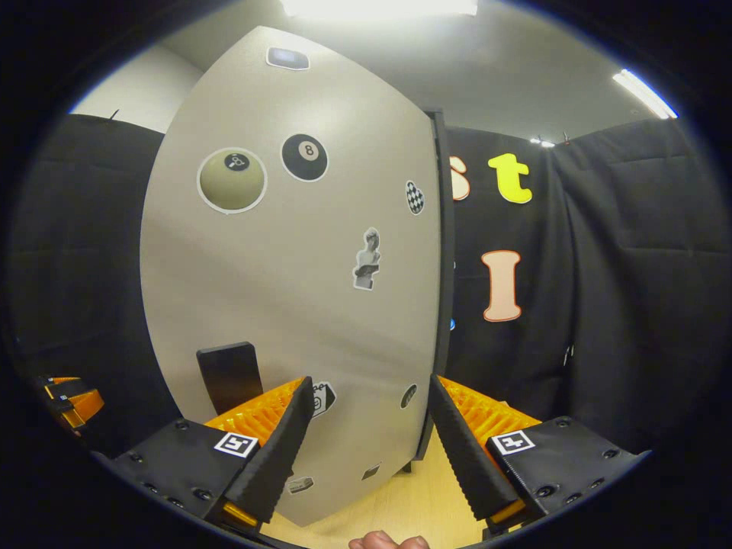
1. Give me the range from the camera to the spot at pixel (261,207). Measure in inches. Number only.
5.8
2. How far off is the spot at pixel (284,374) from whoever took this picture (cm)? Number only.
16.3
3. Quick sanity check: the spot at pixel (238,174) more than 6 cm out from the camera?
yes
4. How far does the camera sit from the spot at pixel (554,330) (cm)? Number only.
72.8
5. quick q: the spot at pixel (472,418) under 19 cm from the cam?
yes
